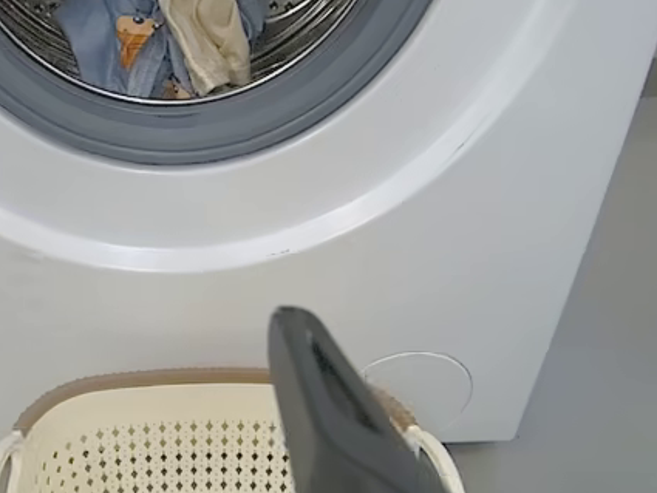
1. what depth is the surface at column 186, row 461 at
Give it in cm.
57.0 cm
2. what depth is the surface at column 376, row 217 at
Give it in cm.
51.3 cm
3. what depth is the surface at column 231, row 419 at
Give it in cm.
56.0 cm
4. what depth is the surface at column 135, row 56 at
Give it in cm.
53.5 cm
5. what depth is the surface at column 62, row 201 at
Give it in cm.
47.9 cm
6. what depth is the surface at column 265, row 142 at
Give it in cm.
48.6 cm
